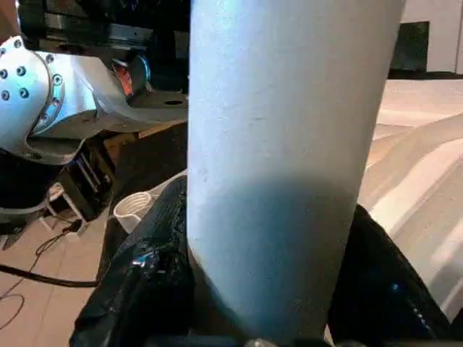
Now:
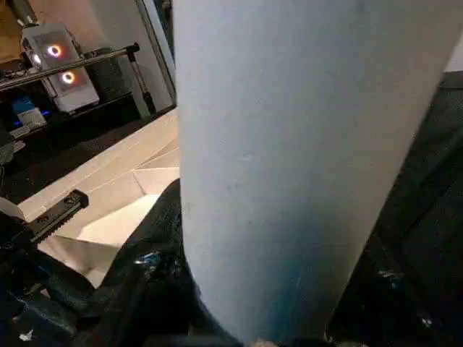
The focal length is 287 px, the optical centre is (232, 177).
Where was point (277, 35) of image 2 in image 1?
out of view
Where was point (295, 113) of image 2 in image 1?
out of view
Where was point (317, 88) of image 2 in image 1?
out of view
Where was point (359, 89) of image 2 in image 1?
out of view
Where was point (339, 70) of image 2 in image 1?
out of view
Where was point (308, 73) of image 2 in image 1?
out of view
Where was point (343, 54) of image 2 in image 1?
out of view
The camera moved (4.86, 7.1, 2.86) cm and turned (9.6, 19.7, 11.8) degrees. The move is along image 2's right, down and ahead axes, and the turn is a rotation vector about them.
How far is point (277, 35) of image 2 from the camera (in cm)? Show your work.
Match in image 1: out of view, so can't triangulate
Estimated depth: about 4.0 cm
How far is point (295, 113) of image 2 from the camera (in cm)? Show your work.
Match in image 1: out of view, so can't triangulate
Estimated depth: about 4.4 cm
